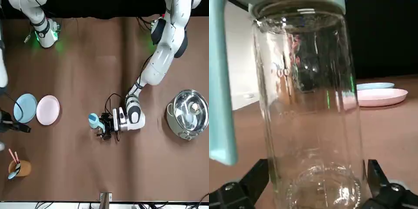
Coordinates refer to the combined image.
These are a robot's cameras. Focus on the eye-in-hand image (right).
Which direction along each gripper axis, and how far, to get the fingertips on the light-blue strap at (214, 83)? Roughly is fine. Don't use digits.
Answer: Four centimetres to the left, seven centimetres up, eight centimetres back.
